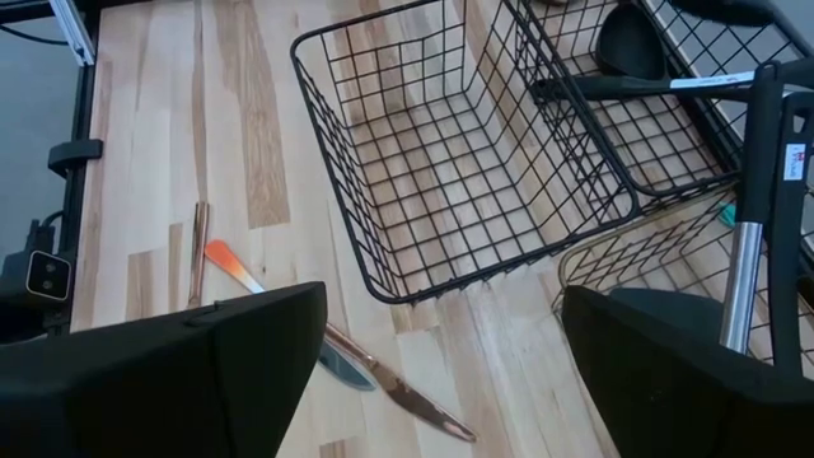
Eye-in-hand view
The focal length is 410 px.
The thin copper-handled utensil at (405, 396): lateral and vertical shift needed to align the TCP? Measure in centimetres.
Left by 1.4 centimetres / down by 22.1 centimetres.

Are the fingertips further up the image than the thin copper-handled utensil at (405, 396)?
Yes.

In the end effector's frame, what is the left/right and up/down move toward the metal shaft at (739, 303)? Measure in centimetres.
Right by 24.9 centimetres / down by 10.9 centimetres.

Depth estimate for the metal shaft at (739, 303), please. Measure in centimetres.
About 32.1 centimetres.

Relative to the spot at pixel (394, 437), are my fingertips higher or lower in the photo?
Higher.

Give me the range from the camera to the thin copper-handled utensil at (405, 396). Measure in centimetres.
About 38.2 centimetres.

